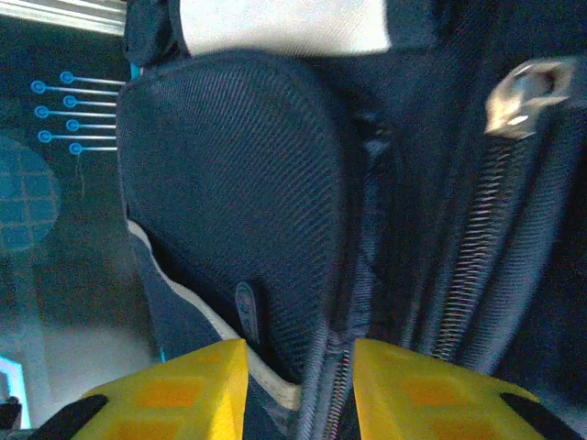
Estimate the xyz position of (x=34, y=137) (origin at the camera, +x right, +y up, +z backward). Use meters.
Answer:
(-0.394, 0.131, -0.537)

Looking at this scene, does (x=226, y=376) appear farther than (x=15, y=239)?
No

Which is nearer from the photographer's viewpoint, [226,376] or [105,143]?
[226,376]

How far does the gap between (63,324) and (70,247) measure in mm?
126

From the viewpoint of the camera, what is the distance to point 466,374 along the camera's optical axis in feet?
0.227

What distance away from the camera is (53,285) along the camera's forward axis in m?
0.563

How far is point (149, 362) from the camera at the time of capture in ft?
2.162

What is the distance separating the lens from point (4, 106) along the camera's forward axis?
513 millimetres

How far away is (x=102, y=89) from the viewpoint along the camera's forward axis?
58.5cm

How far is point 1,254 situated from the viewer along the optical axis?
1.715ft

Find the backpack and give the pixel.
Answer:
(238, 165)

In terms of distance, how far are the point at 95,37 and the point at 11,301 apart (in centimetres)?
43.3

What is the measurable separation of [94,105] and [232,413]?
63.9 centimetres

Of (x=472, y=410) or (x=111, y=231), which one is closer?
(x=472, y=410)

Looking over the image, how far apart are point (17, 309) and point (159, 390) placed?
619 mm

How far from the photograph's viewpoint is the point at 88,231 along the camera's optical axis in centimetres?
58.7

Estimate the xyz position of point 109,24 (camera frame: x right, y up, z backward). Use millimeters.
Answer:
(-299, 322, -573)

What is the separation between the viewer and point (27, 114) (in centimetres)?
53.0
